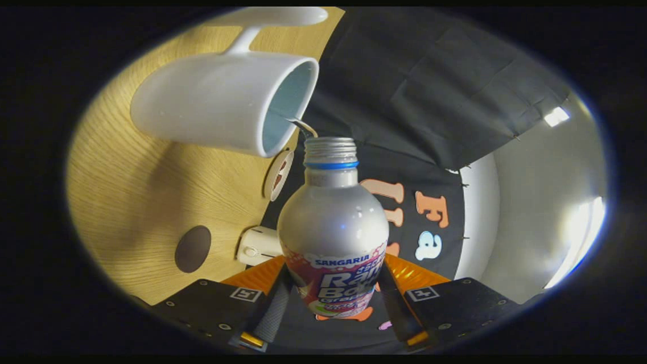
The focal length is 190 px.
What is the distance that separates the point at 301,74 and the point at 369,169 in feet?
2.759

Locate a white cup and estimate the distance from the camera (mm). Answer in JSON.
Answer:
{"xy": [217, 104], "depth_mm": 78}

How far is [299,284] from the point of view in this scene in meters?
0.105

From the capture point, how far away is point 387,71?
22.46 inches

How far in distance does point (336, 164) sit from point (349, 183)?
0.045 feet

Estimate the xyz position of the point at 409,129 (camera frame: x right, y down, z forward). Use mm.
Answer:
(428, -303, 827)

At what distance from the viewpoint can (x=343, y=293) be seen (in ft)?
0.309

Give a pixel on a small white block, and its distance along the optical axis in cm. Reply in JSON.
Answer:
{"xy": [258, 245], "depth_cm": 42.9}

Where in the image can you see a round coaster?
(277, 174)

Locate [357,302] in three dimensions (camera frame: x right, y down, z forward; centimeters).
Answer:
(2.3, 9.7, 10.3)

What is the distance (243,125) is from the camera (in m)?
0.083

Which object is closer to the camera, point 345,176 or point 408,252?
point 345,176

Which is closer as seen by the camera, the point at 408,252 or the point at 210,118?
the point at 210,118

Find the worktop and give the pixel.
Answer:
(132, 203)

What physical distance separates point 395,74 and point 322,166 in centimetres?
73.0

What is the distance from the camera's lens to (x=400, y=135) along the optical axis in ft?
2.880

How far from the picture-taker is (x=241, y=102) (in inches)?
3.03

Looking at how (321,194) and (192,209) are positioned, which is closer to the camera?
(321,194)

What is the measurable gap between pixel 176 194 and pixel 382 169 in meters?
0.909

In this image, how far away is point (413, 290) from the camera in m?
0.071

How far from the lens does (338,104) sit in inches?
30.86

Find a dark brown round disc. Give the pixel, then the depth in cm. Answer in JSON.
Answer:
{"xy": [193, 249], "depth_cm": 20.1}
